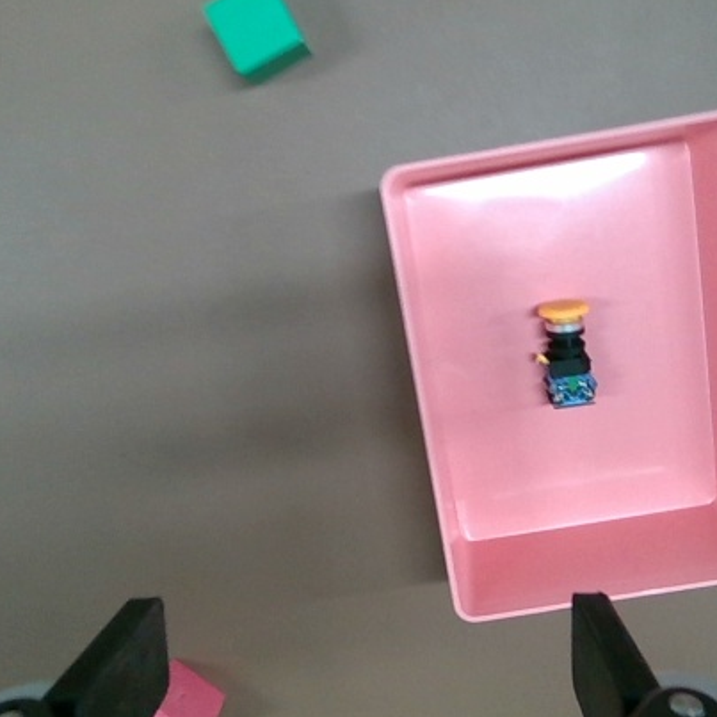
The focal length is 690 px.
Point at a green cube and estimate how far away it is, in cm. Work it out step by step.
Location: (258, 32)
Edges: (224, 47), (287, 11)
Size in pixels = sqrt((287 - 224)^2 + (47 - 11)^2) = 73 px
Real size: about 4.9 cm
Depth = focal length * real size / size in pixels = 690 * 4.9 / 73 = 46.3 cm
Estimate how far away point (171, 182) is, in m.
0.525
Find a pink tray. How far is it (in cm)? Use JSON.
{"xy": [646, 490], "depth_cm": 57.8}
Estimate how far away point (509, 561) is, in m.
0.555
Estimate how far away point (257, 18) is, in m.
0.454
